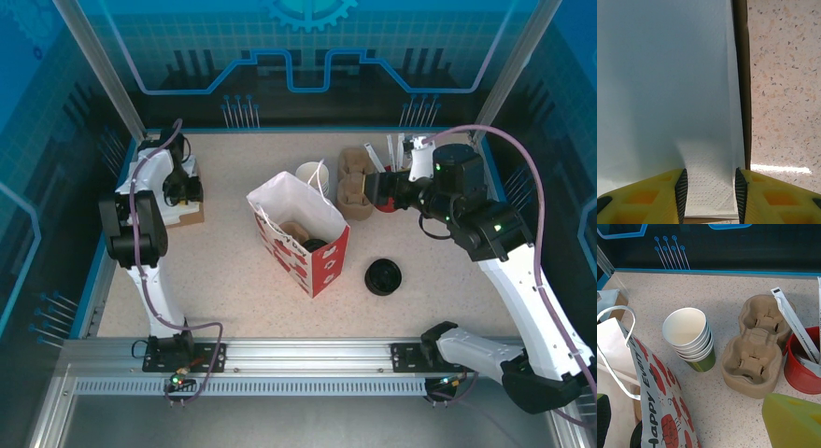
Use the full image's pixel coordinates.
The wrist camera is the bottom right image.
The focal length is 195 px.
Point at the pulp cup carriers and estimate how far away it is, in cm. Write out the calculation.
Location: (755, 354)
Edge pixels: (733, 337), (781, 353)
Apparent size = sqrt((781 - 733)**2 + (353 - 337)**2) = 51 px
Actual size ~ 9.5 cm
Distance from the camera = focal length * actual size / apparent size = 195 * 9.5 / 51 = 36.3 cm
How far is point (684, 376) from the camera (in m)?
0.503
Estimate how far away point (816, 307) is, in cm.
49.2
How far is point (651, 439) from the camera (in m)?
0.202
